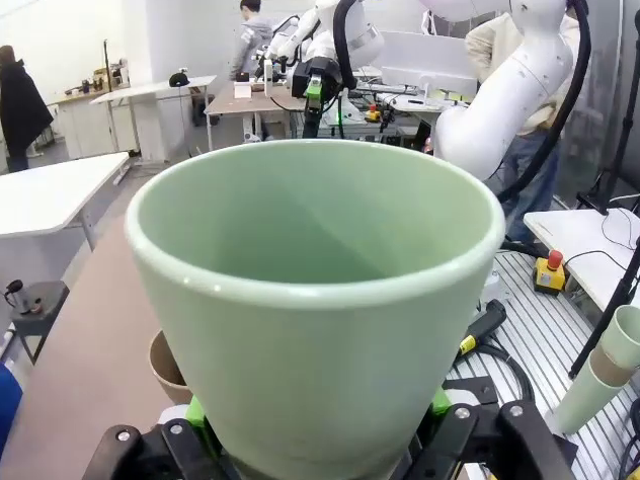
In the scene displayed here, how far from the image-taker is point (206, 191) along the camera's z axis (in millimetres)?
95

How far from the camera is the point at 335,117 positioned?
7.009ft

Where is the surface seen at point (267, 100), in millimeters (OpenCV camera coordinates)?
(-304, -812, 2027)

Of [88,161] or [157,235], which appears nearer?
[157,235]

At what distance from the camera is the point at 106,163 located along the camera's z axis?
3.915 ft

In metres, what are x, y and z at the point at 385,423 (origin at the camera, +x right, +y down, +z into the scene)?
(0.014, 0.039, 0.070)

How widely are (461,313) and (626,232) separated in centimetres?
129.2

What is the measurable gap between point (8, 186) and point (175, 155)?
2.827 m

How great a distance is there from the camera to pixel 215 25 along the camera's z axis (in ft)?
13.483

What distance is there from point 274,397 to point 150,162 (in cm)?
405.0

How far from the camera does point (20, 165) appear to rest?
2.723 m

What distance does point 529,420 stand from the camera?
3.16 inches

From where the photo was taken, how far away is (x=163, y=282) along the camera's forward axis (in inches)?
2.14

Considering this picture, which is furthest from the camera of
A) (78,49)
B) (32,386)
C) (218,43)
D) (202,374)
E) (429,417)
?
(218,43)

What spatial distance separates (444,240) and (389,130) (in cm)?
215.1

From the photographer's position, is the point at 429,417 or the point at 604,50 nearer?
the point at 429,417

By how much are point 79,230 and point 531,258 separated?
2897 millimetres

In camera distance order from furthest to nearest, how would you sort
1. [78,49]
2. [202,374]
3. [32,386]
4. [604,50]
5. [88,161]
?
[78,49] → [604,50] → [88,161] → [32,386] → [202,374]

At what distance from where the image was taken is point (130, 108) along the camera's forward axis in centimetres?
328.0

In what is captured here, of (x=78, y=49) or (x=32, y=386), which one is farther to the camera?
(x=78, y=49)

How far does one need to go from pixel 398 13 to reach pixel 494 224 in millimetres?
5095

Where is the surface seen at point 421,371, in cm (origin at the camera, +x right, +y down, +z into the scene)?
(1.9, 2.4, 6.4)

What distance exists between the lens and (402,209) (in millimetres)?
106
